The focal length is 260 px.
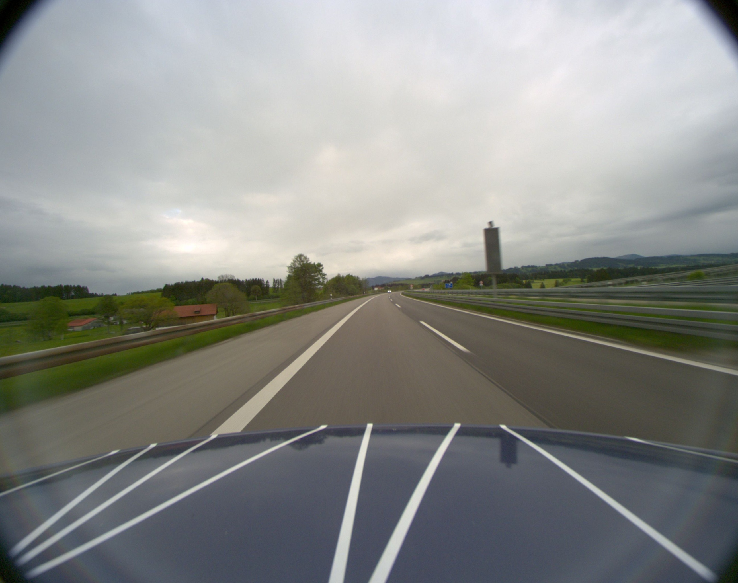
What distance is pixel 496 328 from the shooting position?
10.9 meters

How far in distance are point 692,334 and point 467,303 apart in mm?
14043

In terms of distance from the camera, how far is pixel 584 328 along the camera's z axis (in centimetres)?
830

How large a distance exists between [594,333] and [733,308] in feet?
9.90

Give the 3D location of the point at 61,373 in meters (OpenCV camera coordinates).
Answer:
(-5.13, 1.32, 4.30)

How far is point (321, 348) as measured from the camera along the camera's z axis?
7722 mm

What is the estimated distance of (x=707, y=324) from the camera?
218 inches

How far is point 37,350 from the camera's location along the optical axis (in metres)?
77.7

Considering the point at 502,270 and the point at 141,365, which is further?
the point at 502,270

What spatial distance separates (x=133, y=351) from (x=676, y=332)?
480 inches

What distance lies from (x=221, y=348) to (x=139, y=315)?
90783 mm

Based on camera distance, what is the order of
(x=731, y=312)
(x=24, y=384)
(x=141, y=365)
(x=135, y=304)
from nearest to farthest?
(x=24, y=384)
(x=141, y=365)
(x=731, y=312)
(x=135, y=304)

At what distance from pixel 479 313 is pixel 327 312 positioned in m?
11.2

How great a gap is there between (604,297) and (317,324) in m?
12.8

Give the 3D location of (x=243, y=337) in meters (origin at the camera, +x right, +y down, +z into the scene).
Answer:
(-4.91, 1.68, 10.06)

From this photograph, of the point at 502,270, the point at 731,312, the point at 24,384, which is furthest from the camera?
the point at 502,270

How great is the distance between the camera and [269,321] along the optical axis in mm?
13244

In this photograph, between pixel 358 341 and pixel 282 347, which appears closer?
pixel 282 347

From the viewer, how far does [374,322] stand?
1371cm

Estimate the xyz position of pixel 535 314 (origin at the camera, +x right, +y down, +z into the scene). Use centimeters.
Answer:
(708, 88, 1109)

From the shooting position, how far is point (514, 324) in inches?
462

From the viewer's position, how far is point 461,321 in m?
13.5

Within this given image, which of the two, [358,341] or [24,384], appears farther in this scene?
[358,341]
